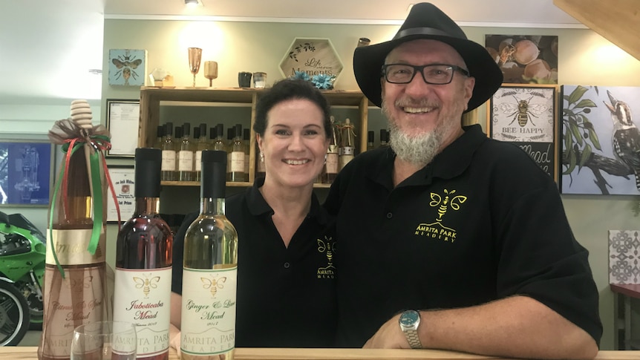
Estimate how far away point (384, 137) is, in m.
2.50
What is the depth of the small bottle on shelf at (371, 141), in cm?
248.0
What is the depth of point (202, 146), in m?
2.44
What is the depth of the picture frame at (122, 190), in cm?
265.2
